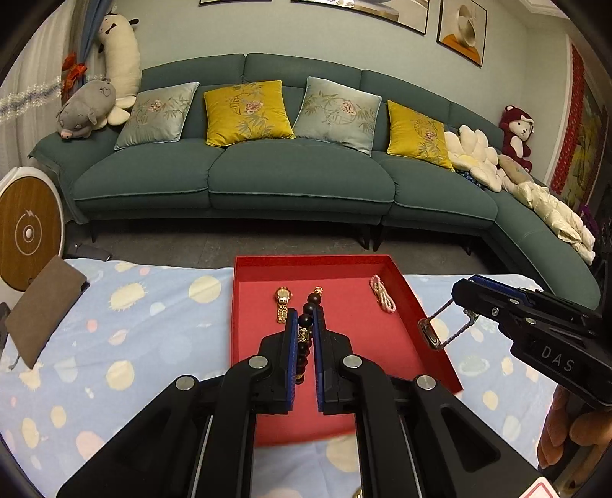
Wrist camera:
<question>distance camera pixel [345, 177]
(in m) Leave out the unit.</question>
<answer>0.830</answer>
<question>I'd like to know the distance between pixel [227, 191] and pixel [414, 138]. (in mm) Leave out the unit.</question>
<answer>1000</answer>
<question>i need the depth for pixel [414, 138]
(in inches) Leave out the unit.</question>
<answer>42.4</answer>
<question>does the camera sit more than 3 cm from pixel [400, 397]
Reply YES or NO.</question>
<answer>YES</answer>
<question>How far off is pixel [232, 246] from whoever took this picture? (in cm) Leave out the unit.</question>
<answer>100.9</answer>
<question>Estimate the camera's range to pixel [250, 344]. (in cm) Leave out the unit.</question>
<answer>27.0</answer>
